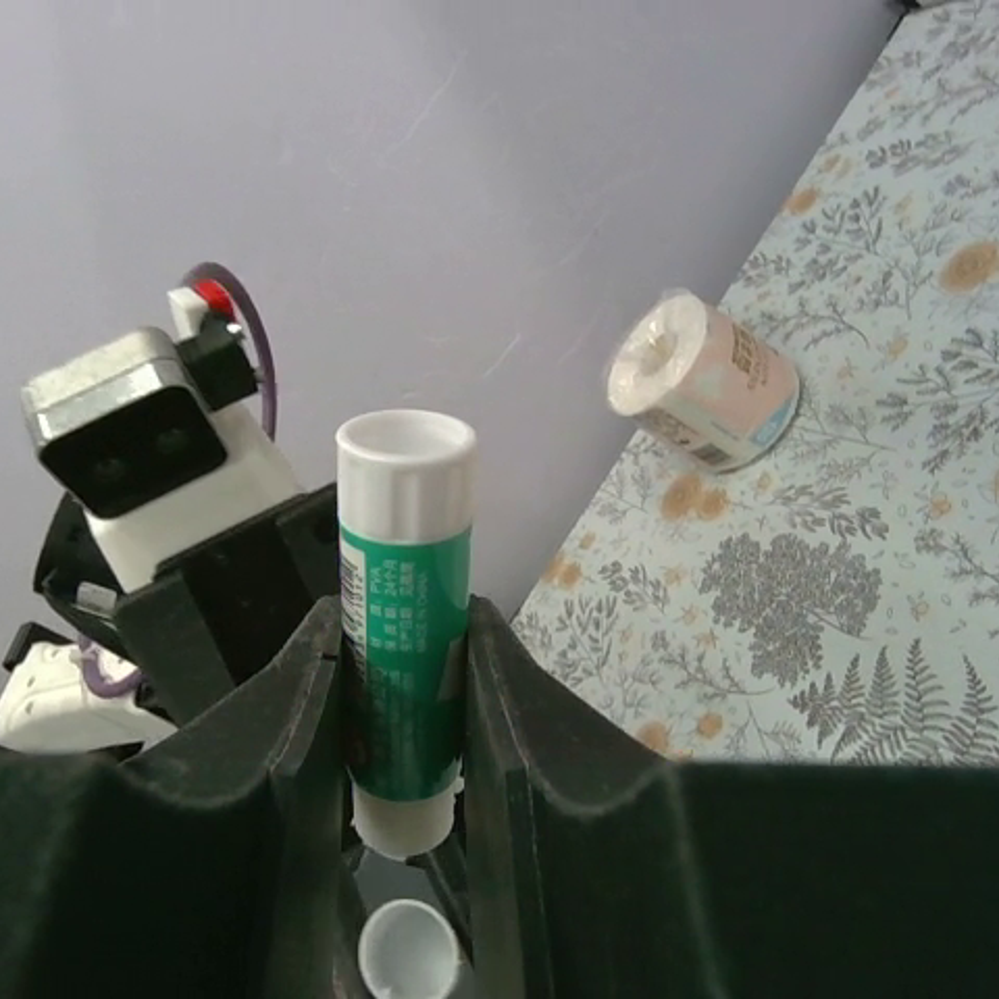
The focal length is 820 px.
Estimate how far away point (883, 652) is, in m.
0.48
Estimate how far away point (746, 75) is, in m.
0.77
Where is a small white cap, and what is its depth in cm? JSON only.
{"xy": [408, 945], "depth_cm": 17.6}
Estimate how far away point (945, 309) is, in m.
0.56
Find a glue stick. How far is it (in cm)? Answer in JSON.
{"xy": [404, 458], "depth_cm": 10.6}
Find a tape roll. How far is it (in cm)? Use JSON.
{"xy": [700, 383], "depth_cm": 59.9}
